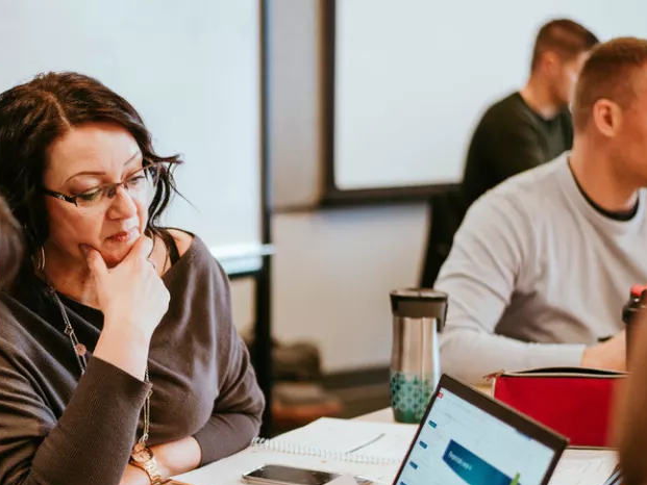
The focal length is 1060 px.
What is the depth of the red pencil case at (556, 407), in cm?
164.6
